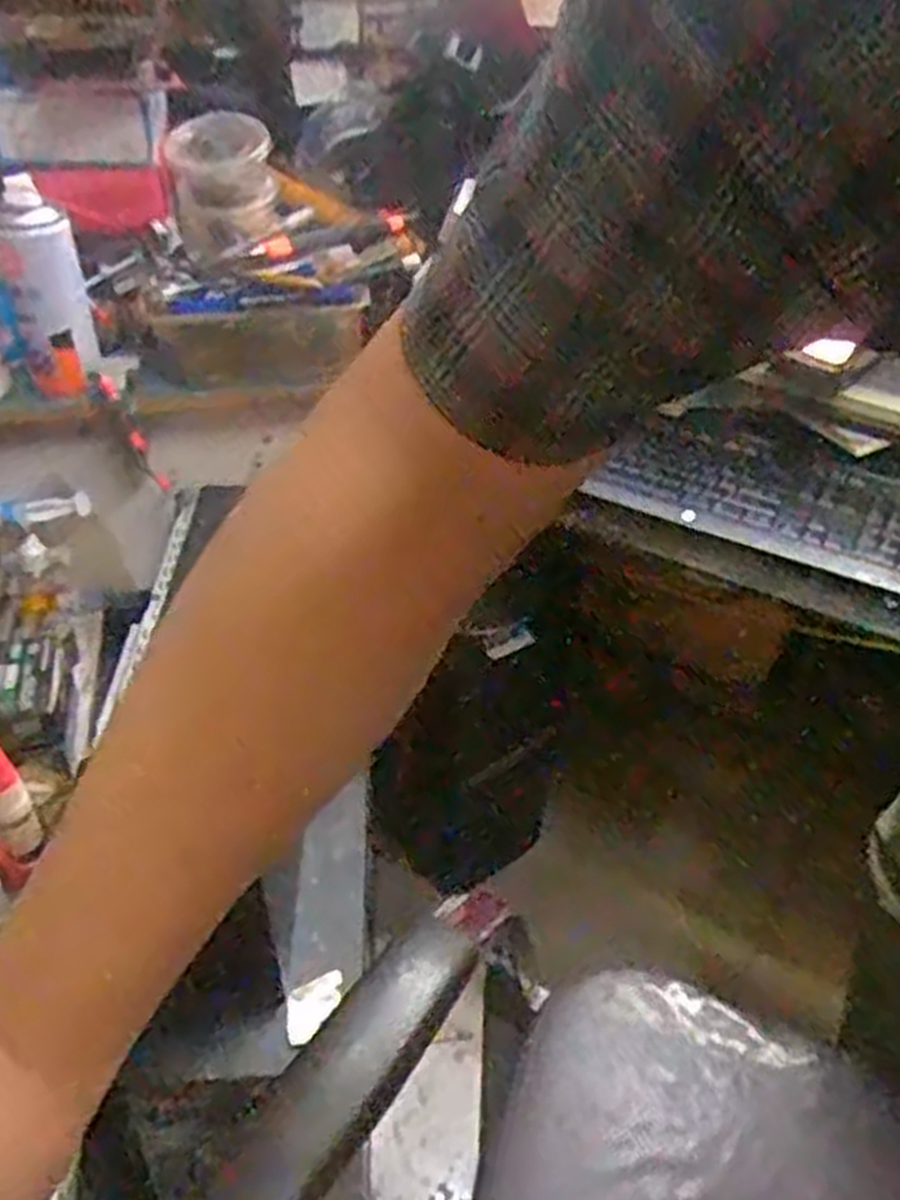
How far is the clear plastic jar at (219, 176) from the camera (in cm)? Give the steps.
Endpoints: (210, 111), (210, 261)
Physical size ≈ 11.8 cm
Apparent size = 261 − 111 = 150 px
Focal length ≈ 1000 px
Distance from the camera = focal length × physical size ÷ apparent size = 1000 × 11.8 ÷ 150 = 78.7 cm
